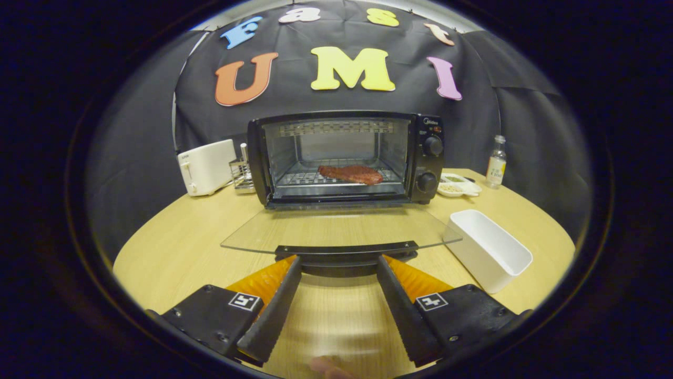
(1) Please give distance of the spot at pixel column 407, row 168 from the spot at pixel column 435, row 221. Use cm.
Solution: 12.1
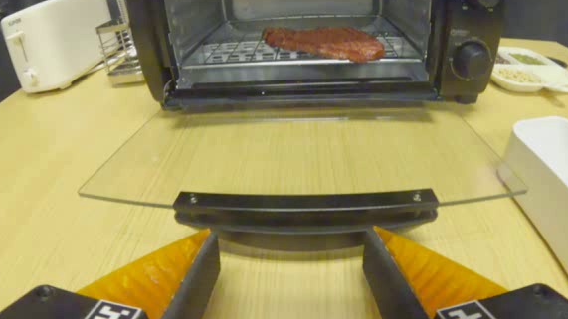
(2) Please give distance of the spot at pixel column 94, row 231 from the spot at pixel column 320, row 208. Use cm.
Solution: 17.6
